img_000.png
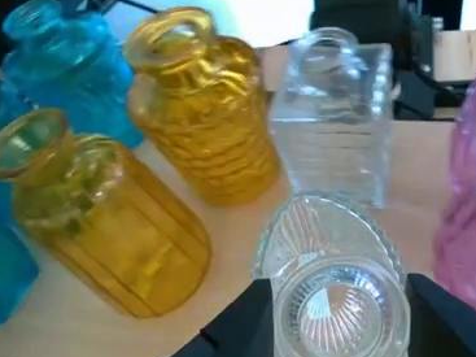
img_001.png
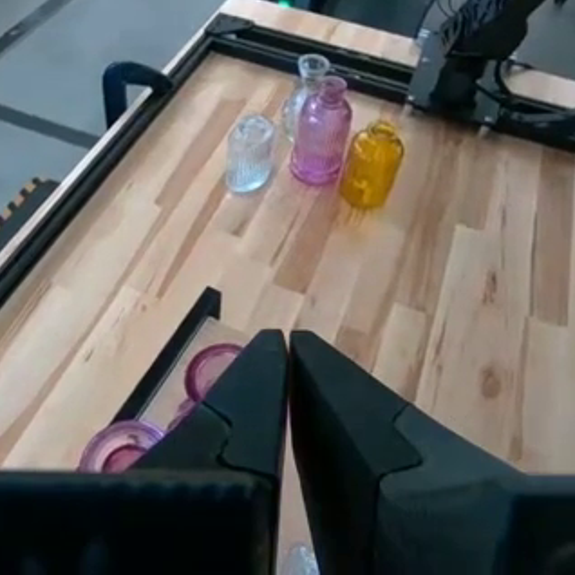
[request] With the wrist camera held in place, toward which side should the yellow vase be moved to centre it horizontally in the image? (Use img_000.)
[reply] Right.
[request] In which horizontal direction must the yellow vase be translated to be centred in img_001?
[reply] Left.
